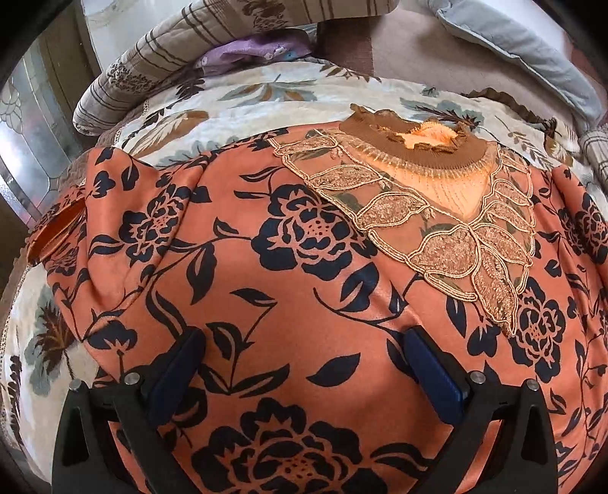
**Do you think pixel 402,94 or pixel 115,311 is closer to the camera?**
It's pixel 115,311.

**distance from camera to pixel 173,181?**
That's 168 mm.

**What's the distance from my viewpoint to pixel 346,295?**
About 112 mm.

**In three-dimensional space, how far apart are pixel 402,94 and pixel 141,132?**
Somewhere around 438 mm.

**Estimate, in the real 3D scene, the distance from pixel 173,181 to pixel 115,311.**
Estimated: 120 mm.

**Identify whichever of pixel 141,132 and pixel 459,326 lies farther from the camera.**
I'd go with pixel 141,132.

**How far from pixel 228,152 is pixel 346,295?**
Around 163 mm.

**the depth at pixel 228,152?**
That's 187 mm.

